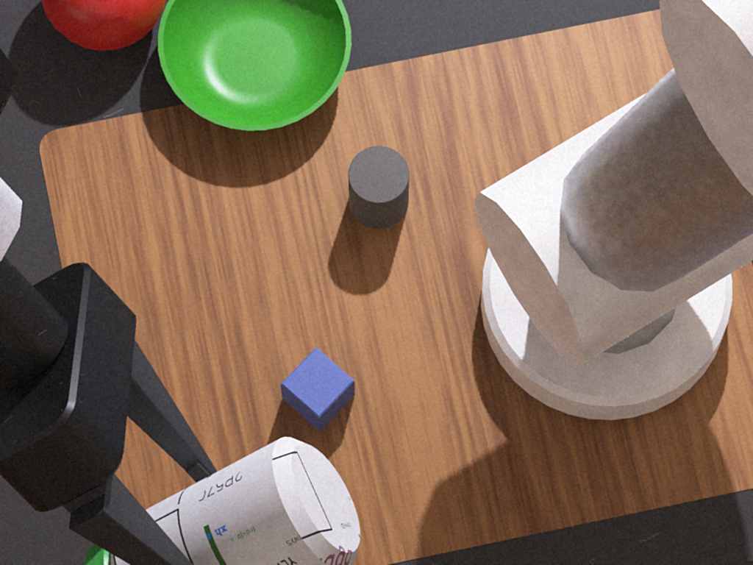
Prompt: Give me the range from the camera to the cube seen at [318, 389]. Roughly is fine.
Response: Approximately 1.7 m

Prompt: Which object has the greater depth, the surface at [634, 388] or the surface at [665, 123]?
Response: The surface at [634, 388]

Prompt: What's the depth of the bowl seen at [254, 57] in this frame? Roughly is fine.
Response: Approximately 1.8 m

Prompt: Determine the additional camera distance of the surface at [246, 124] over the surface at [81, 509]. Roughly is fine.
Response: Approximately 0.4 m

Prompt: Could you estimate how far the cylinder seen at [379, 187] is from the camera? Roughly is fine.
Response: Approximately 1.7 m

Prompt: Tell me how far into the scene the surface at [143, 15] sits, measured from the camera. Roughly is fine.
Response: Approximately 1.8 m

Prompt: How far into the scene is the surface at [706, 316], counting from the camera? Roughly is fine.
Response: Approximately 1.7 m

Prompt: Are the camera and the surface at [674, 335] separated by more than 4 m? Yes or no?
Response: No

